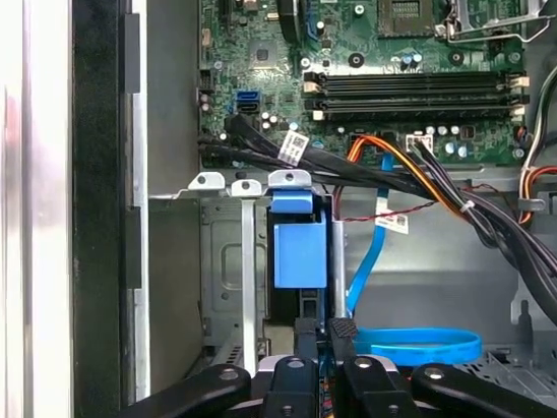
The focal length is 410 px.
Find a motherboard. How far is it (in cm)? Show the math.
Location: (380, 35)
Edges: (201, 48), (522, 48)
Apparent span = 522 - 201 = 321 px
Real span ≈ 24.1 cm
Depth = focal length · real span / apparent span = 410 · 24.1 / 321 = 30.8 cm
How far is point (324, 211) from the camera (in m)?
0.17
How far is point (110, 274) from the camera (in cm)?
15.0
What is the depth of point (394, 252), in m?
0.32
